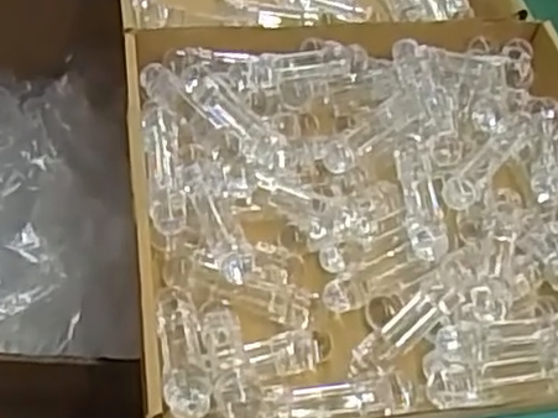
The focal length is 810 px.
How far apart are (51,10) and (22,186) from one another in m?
0.183

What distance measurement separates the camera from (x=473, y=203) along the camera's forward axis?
0.522 meters

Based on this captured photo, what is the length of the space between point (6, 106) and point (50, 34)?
89 mm

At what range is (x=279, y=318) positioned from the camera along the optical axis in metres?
0.479

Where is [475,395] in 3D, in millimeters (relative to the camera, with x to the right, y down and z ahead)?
(101, 94, 433)

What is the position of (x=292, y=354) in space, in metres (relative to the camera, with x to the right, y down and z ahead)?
(0.007, 0.078, 0.455)

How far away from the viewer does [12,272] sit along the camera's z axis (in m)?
0.720

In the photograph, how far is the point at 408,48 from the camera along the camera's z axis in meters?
0.554

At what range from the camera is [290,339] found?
0.462m

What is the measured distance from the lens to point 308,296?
48.1 cm

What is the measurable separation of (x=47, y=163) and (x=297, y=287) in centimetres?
38.4

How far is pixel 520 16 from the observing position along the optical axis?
0.600 m

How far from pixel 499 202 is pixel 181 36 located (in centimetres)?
24.0

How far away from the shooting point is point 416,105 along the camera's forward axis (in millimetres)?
560

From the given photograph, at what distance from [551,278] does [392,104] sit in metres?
0.156

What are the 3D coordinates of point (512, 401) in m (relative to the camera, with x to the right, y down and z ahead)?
(0.118, 0.096, 0.426)

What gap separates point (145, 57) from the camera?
55.4 centimetres

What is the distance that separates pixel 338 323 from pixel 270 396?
3.29 inches
